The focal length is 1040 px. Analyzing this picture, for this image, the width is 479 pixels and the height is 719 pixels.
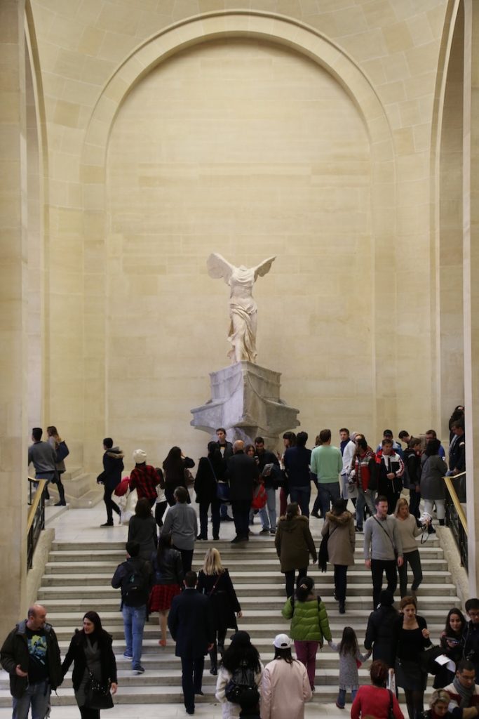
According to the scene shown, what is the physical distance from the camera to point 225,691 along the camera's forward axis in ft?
27.9

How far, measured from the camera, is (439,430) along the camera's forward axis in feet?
64.8

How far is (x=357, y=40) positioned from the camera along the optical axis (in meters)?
20.9

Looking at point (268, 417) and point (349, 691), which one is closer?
point (349, 691)

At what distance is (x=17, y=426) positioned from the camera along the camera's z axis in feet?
41.6

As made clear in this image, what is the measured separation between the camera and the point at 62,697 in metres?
11.2

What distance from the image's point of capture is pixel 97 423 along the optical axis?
68.2 ft

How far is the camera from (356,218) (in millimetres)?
21312

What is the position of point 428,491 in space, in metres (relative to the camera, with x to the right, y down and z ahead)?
(2.57, 1.79, 14.10)

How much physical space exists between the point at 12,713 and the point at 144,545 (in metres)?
2.67

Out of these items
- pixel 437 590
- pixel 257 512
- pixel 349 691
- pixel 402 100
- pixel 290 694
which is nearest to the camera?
pixel 290 694

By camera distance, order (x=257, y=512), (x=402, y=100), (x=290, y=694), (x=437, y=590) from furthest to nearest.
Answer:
(x=402, y=100), (x=257, y=512), (x=437, y=590), (x=290, y=694)

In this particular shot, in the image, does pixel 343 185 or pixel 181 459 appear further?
pixel 343 185

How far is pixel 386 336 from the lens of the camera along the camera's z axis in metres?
20.8

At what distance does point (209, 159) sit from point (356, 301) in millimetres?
4213

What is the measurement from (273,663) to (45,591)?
5.47 meters

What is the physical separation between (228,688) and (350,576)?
199 inches

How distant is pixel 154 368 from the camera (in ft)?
69.4

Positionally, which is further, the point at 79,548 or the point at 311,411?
the point at 311,411

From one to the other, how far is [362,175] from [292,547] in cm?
1117

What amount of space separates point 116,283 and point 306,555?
34.0ft

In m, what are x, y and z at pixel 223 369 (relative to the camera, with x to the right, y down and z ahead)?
(-0.29, 0.19, 18.91)

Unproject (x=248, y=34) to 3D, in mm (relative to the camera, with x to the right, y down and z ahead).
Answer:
(187, -6681, 21359)
